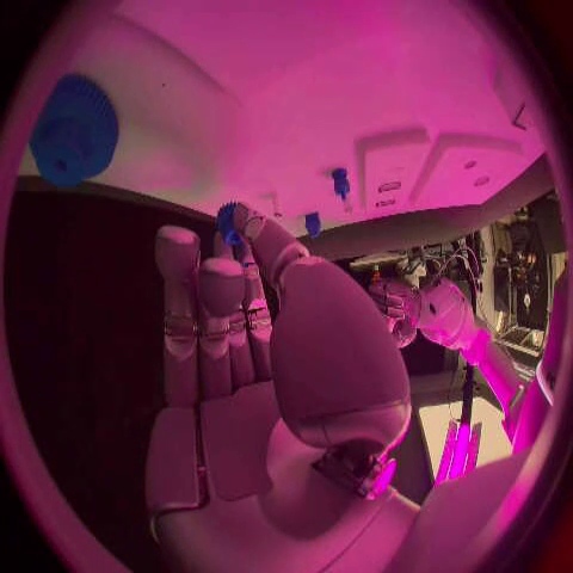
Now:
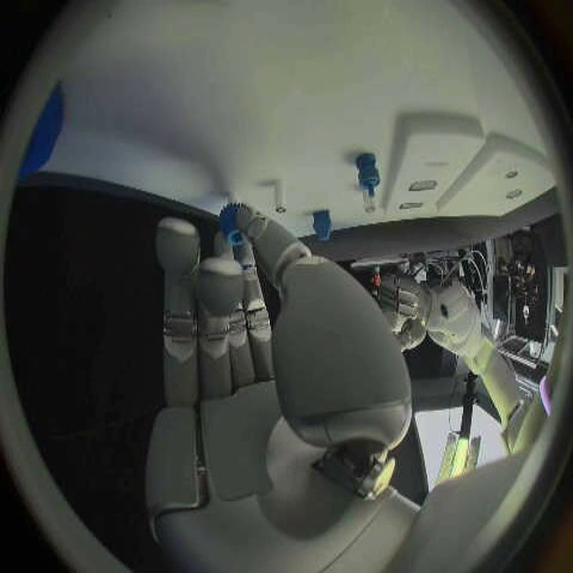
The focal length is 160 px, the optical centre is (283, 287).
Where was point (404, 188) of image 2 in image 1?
[373, 190]
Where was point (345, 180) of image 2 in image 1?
[326, 189]
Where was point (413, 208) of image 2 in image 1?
[388, 205]
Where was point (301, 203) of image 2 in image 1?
[294, 208]
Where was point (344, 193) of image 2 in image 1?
[327, 199]
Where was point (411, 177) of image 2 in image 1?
[377, 181]
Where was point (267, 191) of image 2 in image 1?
[266, 202]
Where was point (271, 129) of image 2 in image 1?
[267, 159]
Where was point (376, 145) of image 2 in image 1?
[344, 161]
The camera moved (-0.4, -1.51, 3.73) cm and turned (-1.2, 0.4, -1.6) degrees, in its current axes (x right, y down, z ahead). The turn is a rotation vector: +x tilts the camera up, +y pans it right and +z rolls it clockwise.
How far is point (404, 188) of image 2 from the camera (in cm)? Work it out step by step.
In image 1: (373, 190)
Lens distortion: too large to triangulate
Depth by eye ≈ 9.6 cm
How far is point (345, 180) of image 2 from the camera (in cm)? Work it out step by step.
In image 1: (326, 189)
Lens distortion: too large to triangulate
Depth by eye ≈ 11.0 cm
